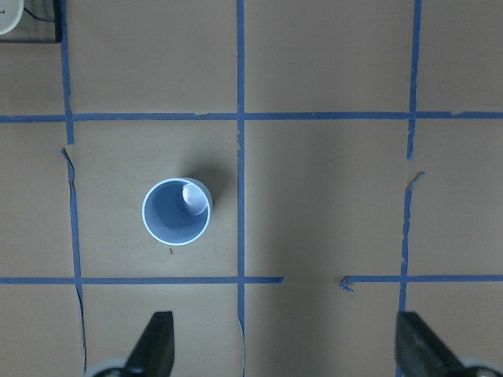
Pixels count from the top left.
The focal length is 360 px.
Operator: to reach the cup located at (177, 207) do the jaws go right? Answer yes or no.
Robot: no
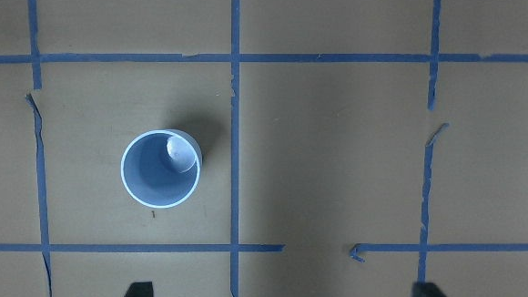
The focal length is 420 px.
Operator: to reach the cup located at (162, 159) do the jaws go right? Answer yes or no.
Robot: no
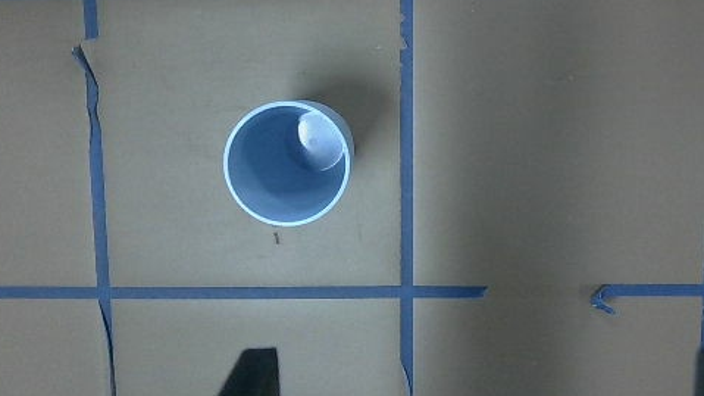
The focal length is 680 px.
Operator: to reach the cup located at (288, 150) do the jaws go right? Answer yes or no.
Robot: no
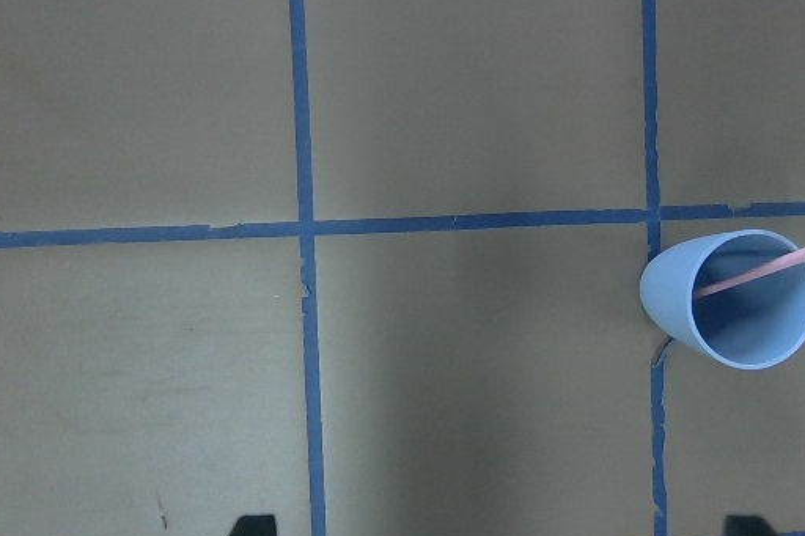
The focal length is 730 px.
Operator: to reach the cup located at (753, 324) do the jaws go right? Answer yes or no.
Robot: yes
